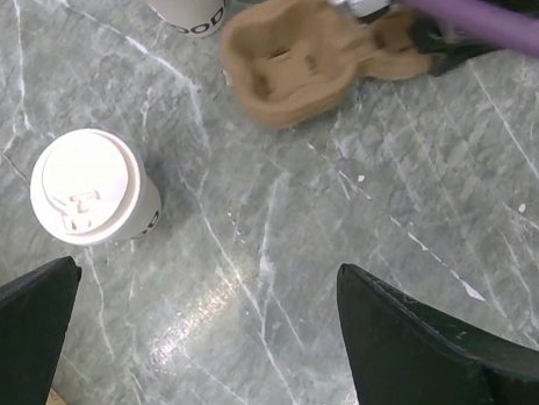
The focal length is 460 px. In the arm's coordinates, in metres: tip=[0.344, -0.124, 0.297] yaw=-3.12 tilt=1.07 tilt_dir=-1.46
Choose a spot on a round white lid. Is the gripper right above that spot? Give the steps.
Round white lid: pixel (86, 171)
Where the gripper would land: (264, 291)
Offset right in the picture ≈ -0.124 m
Offset up in the picture ≈ 0.084 m
Picture right, in the arm's axes = (cos(yaw), sin(yaw)) = (cos(-3.12), sin(-3.12)) = (-1.000, -0.022)
Picture up, in the arm's axes = (-sin(yaw), cos(yaw)) = (0.022, -1.000)
Move = offset right × picture right + offset up × picture up = -0.124 × (-1.000, -0.022) + 0.084 × (0.022, -1.000) = (0.126, -0.081) m
New position = tip + move = (0.344, -0.124) + (0.126, -0.081) = (0.470, -0.205) m
Distance to move = √(0.126² + (-0.081)²) = 0.150 m
Lined up (within 0.02 m)? 0.150 ≥ 0.02, so no
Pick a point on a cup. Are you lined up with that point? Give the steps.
Cup: pixel (93, 194)
Where the gripper would land: (264, 291)
Offset right in the picture ≈ -0.118 m
Offset up in the picture ≈ 0.067 m
Picture right, in the arm's axes = (cos(yaw), sin(yaw)) = (cos(-3.12), sin(-3.12)) = (-1.000, -0.022)
Picture up, in the arm's axes = (-sin(yaw), cos(yaw)) = (0.022, -1.000)
Move = offset right × picture right + offset up × picture up = -0.118 × (-1.000, -0.022) + 0.067 × (0.022, -1.000) = (0.119, -0.064) m
New position = tip + move = (0.344, -0.124) + (0.119, -0.064) = (0.463, -0.188) m
Distance to move = √(0.119² + (-0.064)²) = 0.135 m
Lined up (within 0.02 m)? 0.135 ≥ 0.02, so no
